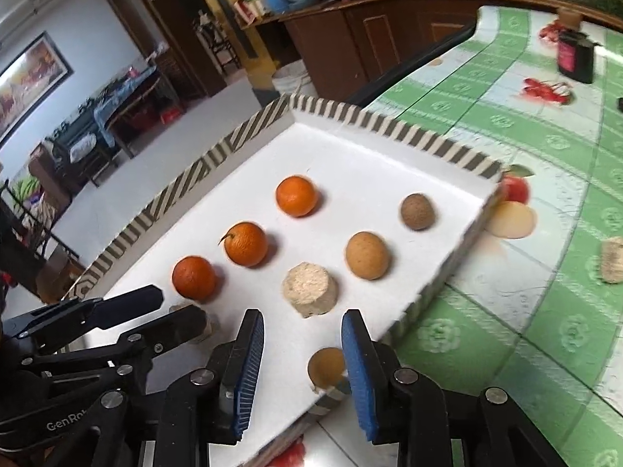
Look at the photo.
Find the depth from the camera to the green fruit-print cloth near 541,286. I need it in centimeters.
about 13.2 centimeters

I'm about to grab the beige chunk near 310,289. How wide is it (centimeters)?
about 3.4 centimeters

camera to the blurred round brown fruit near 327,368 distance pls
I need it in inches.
about 5.7 inches

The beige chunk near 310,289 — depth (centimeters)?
about 16.9 centimeters

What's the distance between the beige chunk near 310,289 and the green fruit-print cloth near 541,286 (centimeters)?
about 13.9 centimeters

